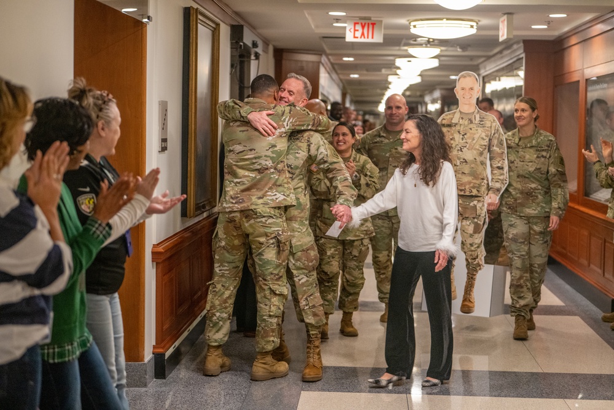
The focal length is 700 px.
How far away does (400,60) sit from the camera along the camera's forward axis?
10695 millimetres

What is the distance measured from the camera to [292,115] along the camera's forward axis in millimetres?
4250

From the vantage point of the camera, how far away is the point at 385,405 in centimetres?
398

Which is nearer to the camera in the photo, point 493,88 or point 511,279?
point 511,279

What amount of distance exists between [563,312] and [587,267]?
3.06 ft

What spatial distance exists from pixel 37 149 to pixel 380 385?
273cm

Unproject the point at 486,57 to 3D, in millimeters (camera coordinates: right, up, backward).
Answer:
(2962, 2430, -11508)

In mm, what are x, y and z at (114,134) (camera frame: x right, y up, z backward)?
(-720, 264, -2611)

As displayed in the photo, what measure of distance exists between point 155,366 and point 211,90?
89.7 inches

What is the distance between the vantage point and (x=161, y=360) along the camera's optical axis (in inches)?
171

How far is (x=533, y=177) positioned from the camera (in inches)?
217

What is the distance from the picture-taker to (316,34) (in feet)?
27.4

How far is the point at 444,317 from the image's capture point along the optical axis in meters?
4.12

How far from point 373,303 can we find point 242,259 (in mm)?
2472

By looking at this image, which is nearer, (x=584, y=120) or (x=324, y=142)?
(x=324, y=142)

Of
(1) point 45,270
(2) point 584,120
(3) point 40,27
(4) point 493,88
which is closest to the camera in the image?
(1) point 45,270

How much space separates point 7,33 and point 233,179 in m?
1.71

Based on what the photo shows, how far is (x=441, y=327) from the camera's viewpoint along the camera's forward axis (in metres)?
4.14

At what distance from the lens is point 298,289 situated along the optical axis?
174 inches

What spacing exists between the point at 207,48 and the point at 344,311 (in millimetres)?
2294

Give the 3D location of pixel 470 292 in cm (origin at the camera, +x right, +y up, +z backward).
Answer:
(134, -71, -571)

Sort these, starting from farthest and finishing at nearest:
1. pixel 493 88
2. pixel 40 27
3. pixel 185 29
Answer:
pixel 493 88 → pixel 185 29 → pixel 40 27

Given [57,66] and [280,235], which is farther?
[280,235]
